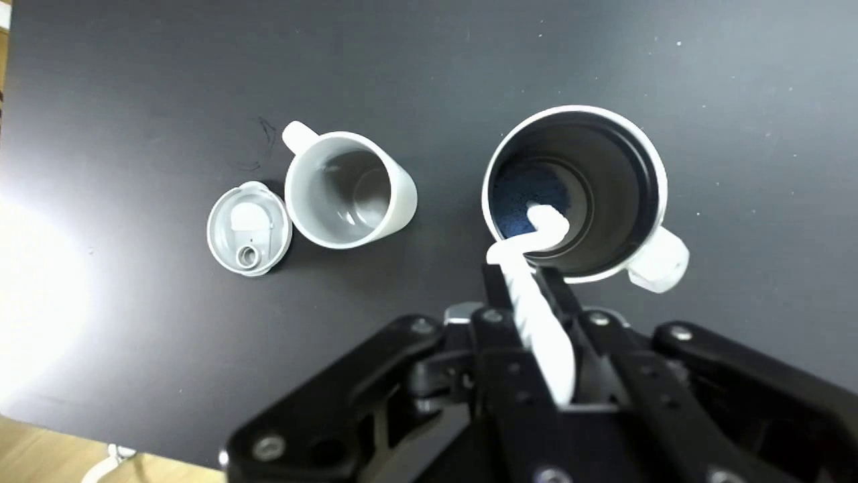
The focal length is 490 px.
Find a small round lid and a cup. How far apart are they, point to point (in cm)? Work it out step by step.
Small round lid: at (249, 230), depth ≈ 49.7 cm
Cup: at (350, 196), depth ≈ 47.7 cm
Offset in the image plane ≈ 11.0 cm
Depth offset = 49.7 - 47.7 = 2.0 cm
Straight-line distance = sqrt(offset in the image plane^2 + depth offset^2) = sqrt(11.0^2 + 2.0^2) = 11.2 cm
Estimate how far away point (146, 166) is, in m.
0.526
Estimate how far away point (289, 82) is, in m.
0.497
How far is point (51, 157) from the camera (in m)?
0.544
